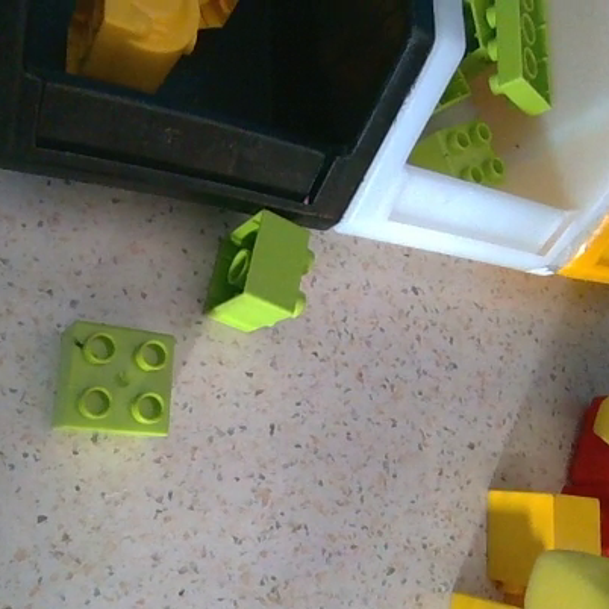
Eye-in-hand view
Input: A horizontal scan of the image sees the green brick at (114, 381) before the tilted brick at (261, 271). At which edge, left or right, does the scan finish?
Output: Right.
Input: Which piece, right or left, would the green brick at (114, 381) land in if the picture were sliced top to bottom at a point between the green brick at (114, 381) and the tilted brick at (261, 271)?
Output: Left.
